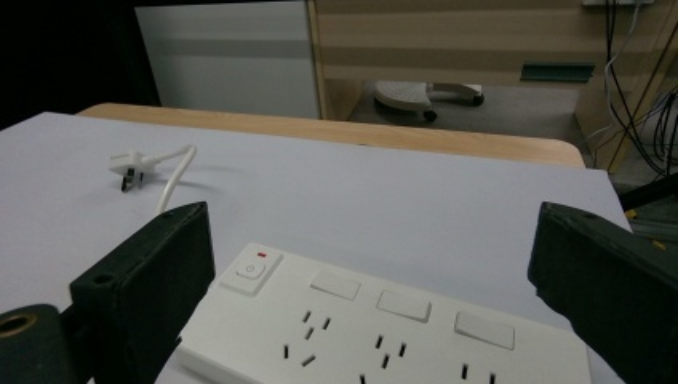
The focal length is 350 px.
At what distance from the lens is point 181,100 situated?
5.726ft

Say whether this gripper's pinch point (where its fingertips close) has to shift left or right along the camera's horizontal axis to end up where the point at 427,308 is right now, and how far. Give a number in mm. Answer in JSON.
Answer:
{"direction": "right", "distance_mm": 42}

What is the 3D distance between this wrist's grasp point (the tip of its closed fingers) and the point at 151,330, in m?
0.067

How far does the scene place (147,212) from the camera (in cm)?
33.6

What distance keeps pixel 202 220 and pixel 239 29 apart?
5.158ft

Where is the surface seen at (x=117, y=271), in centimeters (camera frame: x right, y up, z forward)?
(-3.9, -1.4, 6.2)

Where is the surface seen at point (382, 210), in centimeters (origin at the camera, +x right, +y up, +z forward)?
(4.0, -1.7, 30.9)

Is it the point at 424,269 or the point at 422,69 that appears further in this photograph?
the point at 422,69

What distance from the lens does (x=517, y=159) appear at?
39.2 cm

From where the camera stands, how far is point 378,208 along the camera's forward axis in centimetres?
31.1

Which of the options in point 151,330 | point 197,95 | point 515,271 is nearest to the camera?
point 151,330

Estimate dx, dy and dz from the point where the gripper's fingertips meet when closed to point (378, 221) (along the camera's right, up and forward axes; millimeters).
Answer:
(25, -19, 186)

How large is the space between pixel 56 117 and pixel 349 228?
0.567m

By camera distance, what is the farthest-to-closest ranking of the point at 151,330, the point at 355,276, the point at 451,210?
the point at 451,210, the point at 355,276, the point at 151,330

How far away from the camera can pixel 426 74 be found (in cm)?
135.3

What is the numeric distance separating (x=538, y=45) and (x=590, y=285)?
4.473 ft

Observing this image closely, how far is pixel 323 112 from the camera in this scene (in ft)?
5.129

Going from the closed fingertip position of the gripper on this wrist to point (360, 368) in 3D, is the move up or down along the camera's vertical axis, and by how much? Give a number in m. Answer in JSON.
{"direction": "down", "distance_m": 0.083}

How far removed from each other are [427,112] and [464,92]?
11.69 inches

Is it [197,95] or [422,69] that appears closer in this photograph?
[422,69]

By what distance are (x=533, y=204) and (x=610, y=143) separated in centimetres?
132.5

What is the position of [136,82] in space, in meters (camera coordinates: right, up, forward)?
(-0.793, 0.430, 1.359)

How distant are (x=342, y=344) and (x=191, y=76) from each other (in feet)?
5.709

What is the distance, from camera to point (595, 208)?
288mm

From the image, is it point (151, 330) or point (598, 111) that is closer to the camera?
point (151, 330)

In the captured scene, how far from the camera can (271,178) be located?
1.199 feet

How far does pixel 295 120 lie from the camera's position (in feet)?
1.723
